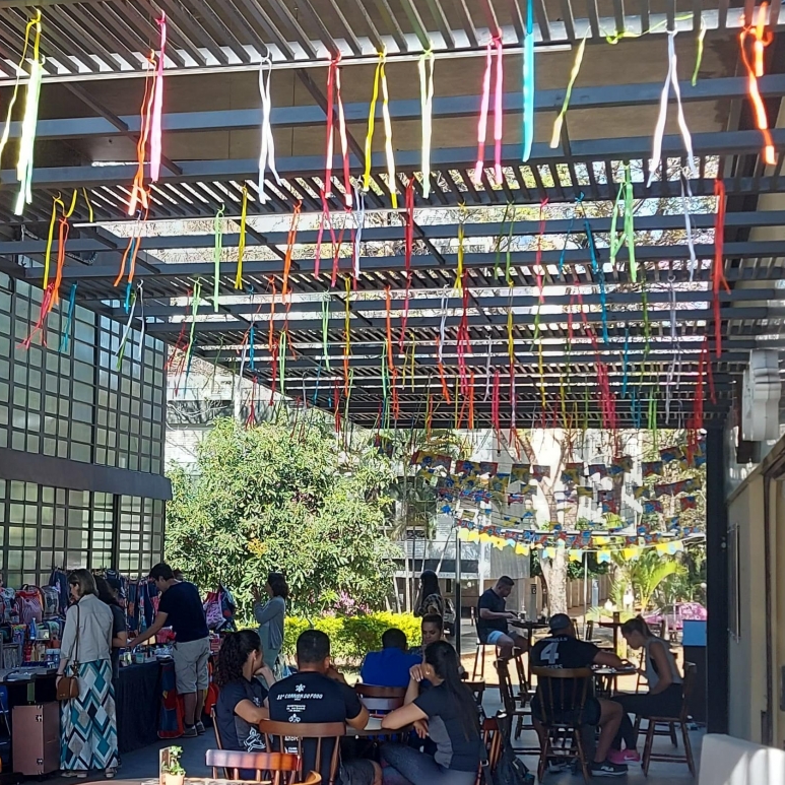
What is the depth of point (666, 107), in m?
3.487
